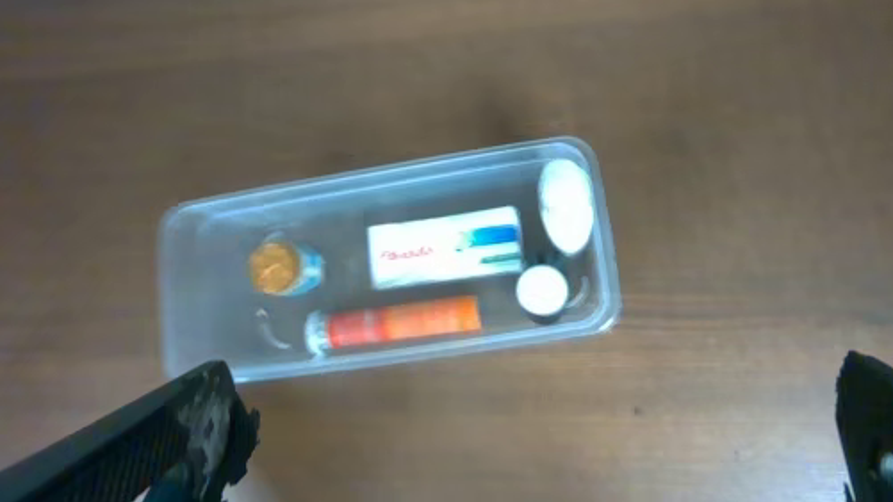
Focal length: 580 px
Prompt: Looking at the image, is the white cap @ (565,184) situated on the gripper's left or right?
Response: right

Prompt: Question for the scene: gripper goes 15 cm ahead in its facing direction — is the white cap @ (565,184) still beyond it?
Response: Yes.

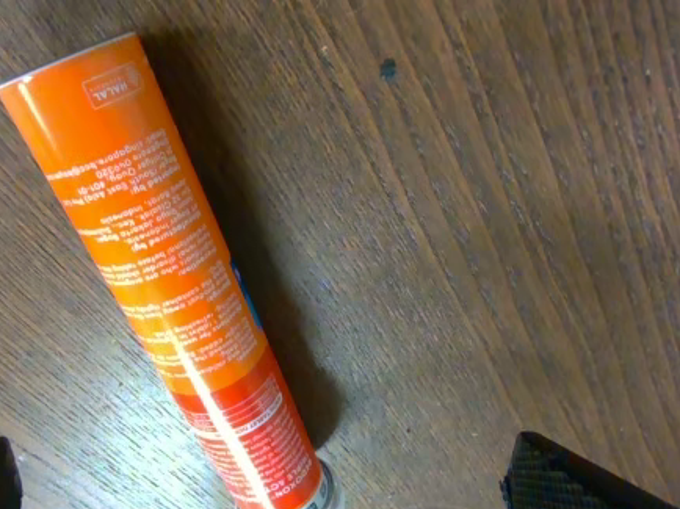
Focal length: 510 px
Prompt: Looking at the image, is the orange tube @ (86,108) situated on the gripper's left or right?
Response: left

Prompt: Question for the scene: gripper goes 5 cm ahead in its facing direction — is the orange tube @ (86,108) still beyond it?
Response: No.

